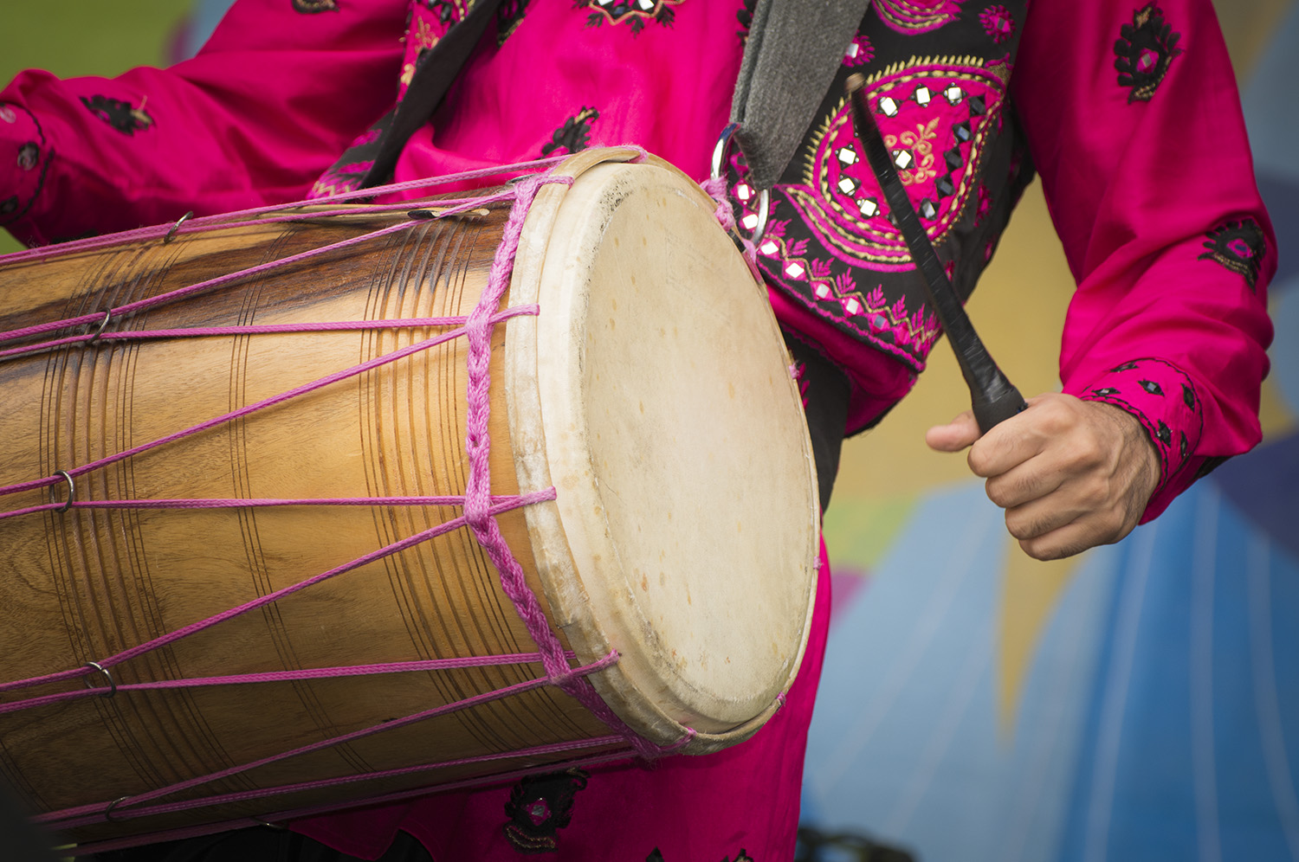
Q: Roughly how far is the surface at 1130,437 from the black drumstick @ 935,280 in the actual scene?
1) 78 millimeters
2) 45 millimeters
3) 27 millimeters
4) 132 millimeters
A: 4
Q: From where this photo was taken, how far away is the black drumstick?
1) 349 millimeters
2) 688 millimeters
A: 2
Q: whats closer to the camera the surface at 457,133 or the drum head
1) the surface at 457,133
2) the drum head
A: 2
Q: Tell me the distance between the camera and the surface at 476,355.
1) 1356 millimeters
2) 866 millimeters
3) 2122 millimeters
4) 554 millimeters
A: 4
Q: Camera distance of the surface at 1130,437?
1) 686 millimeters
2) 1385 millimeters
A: 1
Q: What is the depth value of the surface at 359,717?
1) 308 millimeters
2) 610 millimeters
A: 2
